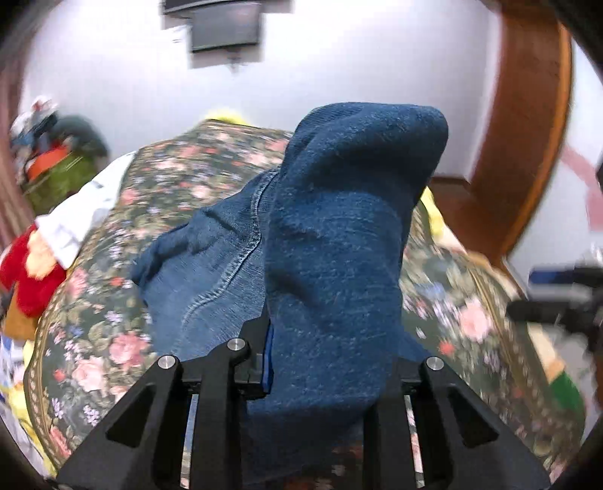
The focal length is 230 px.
### Say the depth of pixel (146, 342).
24.3 cm

### Say the depth of pixel (219, 65).
96.9 cm

### Say the depth of pixel (438, 290).
26.1 cm

### Say the depth of pixel (184, 91).
102.1 cm

### Say the depth of pixel (274, 73).
107.4 cm

### Say the depth of pixel (341, 79).
115.6 cm

